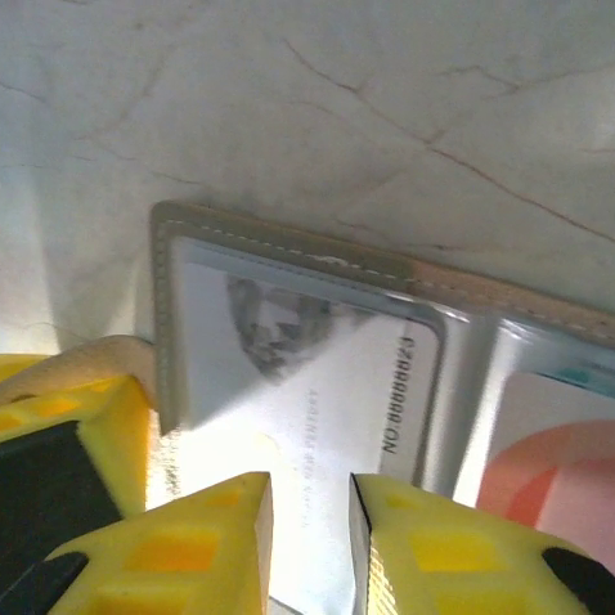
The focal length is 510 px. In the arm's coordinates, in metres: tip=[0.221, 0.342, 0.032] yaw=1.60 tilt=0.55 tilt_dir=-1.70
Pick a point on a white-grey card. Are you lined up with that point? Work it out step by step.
White-grey card: pixel (312, 386)
Spot straight below the gripper: (349, 453)
Error right in the image ~ -0.009 m
Error up in the image ~ 0.013 m
Image right, in the arm's axes = (cos(yaw), sin(yaw)) = (cos(1.60), sin(1.60)) = (-0.029, 1.000)
Image up, in the arm's axes = (-sin(yaw), cos(yaw)) = (-1.000, -0.029)
Move = error right * image right + error up * image up = -0.009 * (-0.029, 1.000) + 0.013 * (-1.000, -0.029) = (-0.013, -0.009) m
Target = tip + move = (0.221, 0.342) + (-0.013, -0.009) = (0.208, 0.333) m
Distance to move = sqrt((-0.013)**2 + (-0.009)**2) = 0.016 m
Lined up (within 0.02 m)? 0.016 < 0.02, so yes
